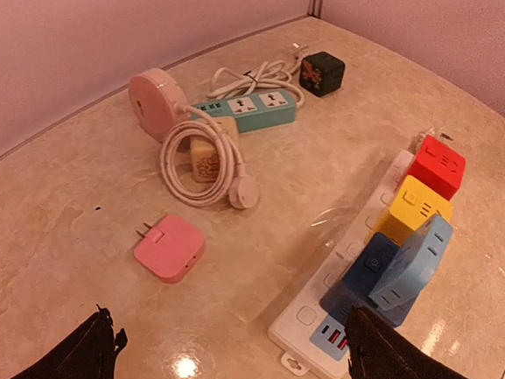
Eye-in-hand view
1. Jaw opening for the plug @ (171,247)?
6.1 cm
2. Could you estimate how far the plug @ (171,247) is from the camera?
30.3 cm
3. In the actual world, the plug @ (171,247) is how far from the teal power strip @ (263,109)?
23.2 cm
